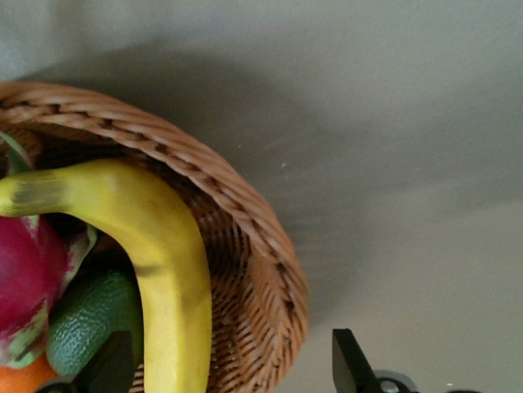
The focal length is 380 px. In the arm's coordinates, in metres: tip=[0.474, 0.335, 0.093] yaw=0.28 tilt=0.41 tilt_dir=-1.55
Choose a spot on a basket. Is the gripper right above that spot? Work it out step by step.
Basket: pixel (255, 251)
Going straight down, the gripper lands at: (255, 221)
Offset right in the image ≈ 0.007 m
Offset up in the image ≈ 0.025 m (measured parallel to the ground, though from here the point appears below the landing spot)
Image right, in the arm's axes = (cos(yaw), sin(yaw)) = (cos(0.28), sin(0.28)) = (0.961, 0.276)
Image up, in the arm's axes = (-sin(yaw), cos(yaw)) = (-0.276, 0.961)
Move = offset right * image right + offset up * image up = 0.007 * (0.961, 0.276) + 0.025 * (-0.276, 0.961) = (0.000, 0.026) m
New position = tip + move = (0.474, 0.335) + (0.000, 0.026) = (0.474, 0.361) m
Length of the move = sqrt(0.000^2 + 0.026^2) = 0.026 m
Lined up (within 0.02 m)? 0.026 >= 0.02, so no
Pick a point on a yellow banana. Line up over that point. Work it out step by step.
Yellow banana: pixel (163, 280)
Going straight down, the gripper lands at: (255, 221)
Offset right in the image ≈ -0.043 m
Offset up in the image ≈ -0.001 m
Image right, in the arm's axes = (cos(yaw), sin(yaw)) = (cos(0.28), sin(0.28)) = (0.961, 0.276)
Image up, in the arm's axes = (-sin(yaw), cos(yaw)) = (-0.276, 0.961)
Move = offset right * image right + offset up * image up = -0.043 * (0.961, 0.276) + (-0.001) * (-0.276, 0.961) = (-0.041, -0.013) m
New position = tip + move = (0.474, 0.335) + (-0.041, -0.013) = (0.433, 0.322) m
Length of the move = sqrt((-0.041)^2 + (-0.013)^2) = 0.043 m
Lined up to begin with (within 0.02 m)? 0.043 >= 0.02, so no
